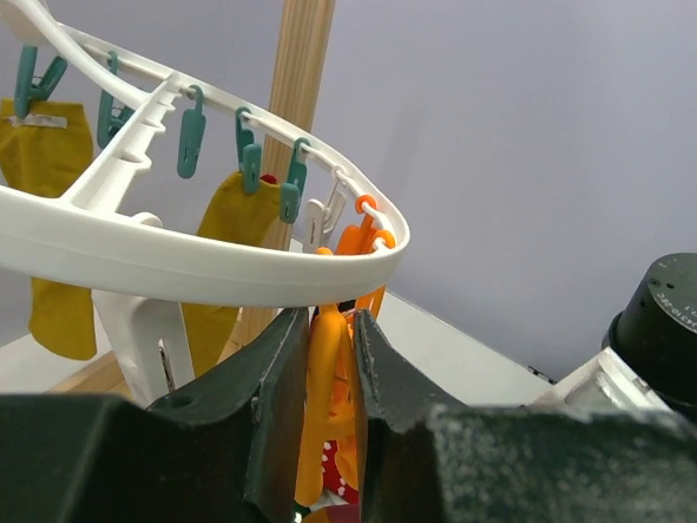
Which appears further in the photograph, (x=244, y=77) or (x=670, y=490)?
(x=244, y=77)

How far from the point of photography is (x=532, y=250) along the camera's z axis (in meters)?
0.807

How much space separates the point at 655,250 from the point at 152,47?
78.7 cm

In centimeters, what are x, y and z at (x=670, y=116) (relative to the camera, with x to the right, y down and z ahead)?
(45.0, -20.3, 64.5)

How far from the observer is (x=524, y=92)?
0.720m

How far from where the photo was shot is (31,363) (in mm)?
597

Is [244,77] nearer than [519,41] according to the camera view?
No

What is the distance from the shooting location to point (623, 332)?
0.723 ft

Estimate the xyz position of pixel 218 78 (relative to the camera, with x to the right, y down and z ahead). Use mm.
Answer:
(-210, -295, 746)

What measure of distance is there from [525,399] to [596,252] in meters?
0.270

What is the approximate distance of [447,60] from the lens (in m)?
0.758

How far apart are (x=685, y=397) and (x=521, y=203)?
2.022ft

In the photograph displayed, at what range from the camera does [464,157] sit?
804 millimetres

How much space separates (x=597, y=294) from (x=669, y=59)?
1.197ft

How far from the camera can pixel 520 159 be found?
0.760 m

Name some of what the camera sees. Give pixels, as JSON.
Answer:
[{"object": "dangling orange clip", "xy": [324, 376]}]

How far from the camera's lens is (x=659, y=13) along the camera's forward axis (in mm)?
611

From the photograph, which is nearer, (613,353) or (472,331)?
(613,353)
